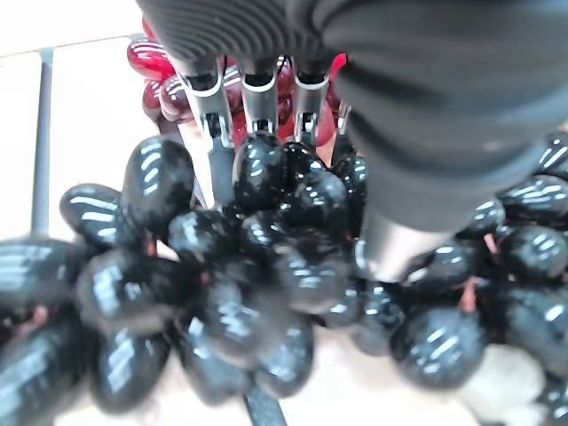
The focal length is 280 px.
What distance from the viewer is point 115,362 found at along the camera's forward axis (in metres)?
0.065

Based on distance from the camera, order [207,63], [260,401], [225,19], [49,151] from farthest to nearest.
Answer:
[49,151] > [260,401] > [207,63] > [225,19]

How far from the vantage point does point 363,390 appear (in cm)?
12.0

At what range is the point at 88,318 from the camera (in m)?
0.061

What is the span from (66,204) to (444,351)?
102 millimetres

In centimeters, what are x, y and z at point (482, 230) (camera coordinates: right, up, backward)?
(5.3, -0.1, -7.7)

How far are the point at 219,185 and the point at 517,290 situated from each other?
0.097 metres

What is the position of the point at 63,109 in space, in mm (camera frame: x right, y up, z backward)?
(-157, 82, -192)

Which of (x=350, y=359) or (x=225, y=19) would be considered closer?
(x=225, y=19)

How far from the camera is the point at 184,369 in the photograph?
0.071 meters

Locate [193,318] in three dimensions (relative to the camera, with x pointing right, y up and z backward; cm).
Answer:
(-2.4, -2.2, -6.9)

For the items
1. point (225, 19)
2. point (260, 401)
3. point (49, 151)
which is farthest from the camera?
point (49, 151)

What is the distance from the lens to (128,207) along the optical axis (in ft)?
0.238

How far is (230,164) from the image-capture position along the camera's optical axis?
106mm

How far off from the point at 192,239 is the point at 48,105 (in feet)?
0.689

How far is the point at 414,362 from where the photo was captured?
0.064 metres

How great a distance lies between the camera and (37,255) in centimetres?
6.6

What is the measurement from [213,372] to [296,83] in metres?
0.106

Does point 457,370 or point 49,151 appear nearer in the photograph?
point 457,370

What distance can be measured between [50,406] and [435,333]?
9.7cm

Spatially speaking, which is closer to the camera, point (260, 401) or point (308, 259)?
point (308, 259)

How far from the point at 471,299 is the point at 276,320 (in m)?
0.052

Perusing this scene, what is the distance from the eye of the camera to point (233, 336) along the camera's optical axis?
61mm
